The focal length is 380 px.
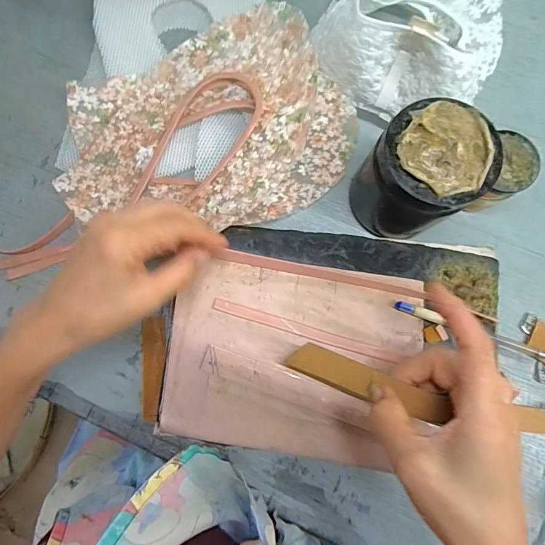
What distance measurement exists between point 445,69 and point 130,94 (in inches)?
12.31

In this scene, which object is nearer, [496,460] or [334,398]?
[496,460]

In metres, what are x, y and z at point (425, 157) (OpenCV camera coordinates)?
(0.114, -0.088, 0.301)

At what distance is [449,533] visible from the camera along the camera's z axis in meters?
0.233

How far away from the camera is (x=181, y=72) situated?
40.7cm

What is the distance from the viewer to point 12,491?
54.2cm

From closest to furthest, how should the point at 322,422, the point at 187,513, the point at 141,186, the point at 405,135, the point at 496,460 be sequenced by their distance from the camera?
the point at 496,460
the point at 187,513
the point at 405,135
the point at 322,422
the point at 141,186

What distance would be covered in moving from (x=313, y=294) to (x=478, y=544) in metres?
0.198

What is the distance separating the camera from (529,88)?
0.449 meters

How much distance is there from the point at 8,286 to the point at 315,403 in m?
0.329

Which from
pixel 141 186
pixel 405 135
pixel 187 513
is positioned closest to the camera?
pixel 187 513

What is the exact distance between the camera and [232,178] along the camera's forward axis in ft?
1.296

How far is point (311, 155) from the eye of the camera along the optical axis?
414mm

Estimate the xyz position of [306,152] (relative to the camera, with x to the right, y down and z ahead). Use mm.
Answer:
(33, -130, 414)

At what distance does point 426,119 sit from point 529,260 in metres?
0.211

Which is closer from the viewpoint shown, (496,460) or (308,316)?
(496,460)

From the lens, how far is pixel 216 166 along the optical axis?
1.312 feet

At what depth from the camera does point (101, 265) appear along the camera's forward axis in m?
0.239

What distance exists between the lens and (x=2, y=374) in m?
0.247

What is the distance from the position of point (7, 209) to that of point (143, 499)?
32.9 cm

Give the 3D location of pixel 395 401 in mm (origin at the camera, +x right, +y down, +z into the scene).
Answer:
(79, 85, 266)

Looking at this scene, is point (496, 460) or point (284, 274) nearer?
point (496, 460)

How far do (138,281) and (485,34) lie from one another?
442 millimetres
